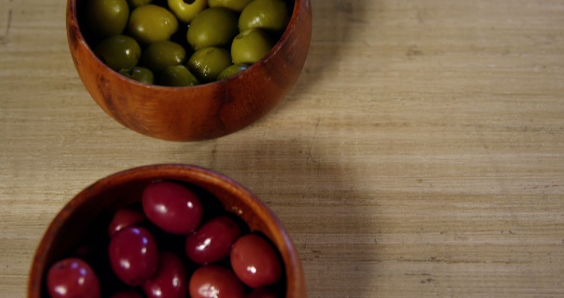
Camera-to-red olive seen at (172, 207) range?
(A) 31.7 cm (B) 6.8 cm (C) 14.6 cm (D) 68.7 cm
(A)
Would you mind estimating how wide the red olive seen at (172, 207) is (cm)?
1.7 cm.
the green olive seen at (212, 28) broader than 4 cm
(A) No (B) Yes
(A)
